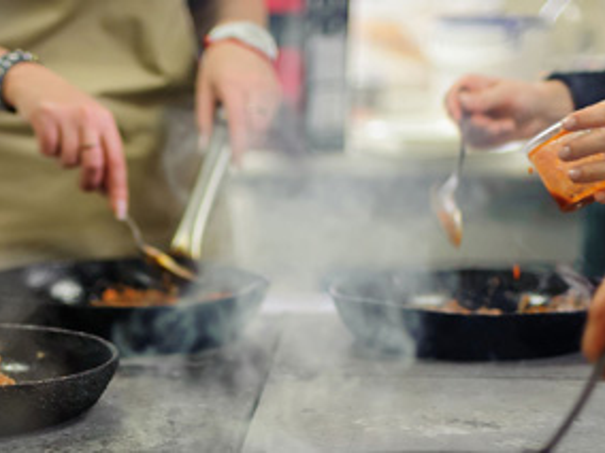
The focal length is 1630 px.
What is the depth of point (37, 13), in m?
1.837
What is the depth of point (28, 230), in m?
1.886
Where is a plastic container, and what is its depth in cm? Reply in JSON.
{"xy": [561, 169], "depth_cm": 131.2}
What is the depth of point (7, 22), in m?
1.836
